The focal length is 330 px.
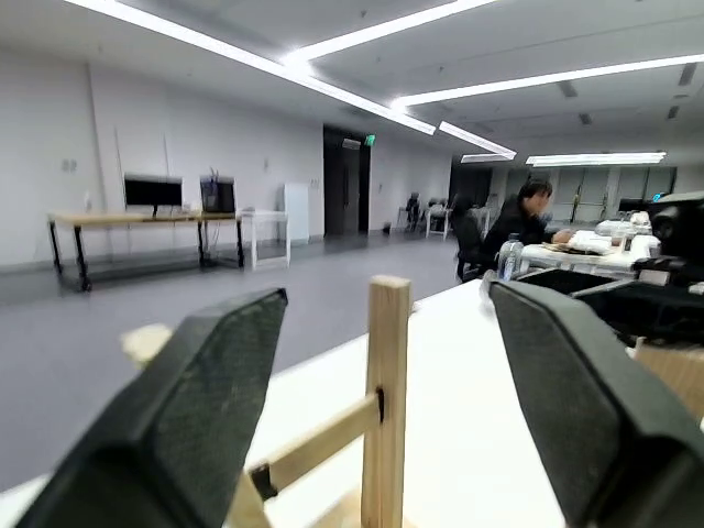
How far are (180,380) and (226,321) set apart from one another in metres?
0.02

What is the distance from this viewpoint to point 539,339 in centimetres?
7.1

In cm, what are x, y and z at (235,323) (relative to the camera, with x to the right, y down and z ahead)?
(-2.7, 0.9, 7.1)

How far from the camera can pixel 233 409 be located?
0.07 metres

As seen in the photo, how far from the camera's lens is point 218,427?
6.4 centimetres

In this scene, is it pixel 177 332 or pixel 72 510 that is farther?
pixel 177 332

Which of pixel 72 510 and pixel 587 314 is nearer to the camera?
pixel 72 510

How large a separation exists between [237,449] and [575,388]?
0.221ft

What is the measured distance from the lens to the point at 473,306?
87.3 cm

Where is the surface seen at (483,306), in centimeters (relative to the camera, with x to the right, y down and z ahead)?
(32.0, 6.8, 88.0)

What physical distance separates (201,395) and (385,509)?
0.715ft

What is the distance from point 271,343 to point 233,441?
2.5cm

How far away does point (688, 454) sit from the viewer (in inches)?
1.76

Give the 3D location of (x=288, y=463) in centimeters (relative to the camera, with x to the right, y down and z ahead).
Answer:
(-3.6, 9.1, 16.5)

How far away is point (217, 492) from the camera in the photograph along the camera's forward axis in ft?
0.20

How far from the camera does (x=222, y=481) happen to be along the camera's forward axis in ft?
0.21

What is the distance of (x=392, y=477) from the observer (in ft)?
0.71

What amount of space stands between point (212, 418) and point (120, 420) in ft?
0.06

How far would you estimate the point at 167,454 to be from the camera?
0.167ft

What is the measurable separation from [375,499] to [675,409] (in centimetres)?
22.4
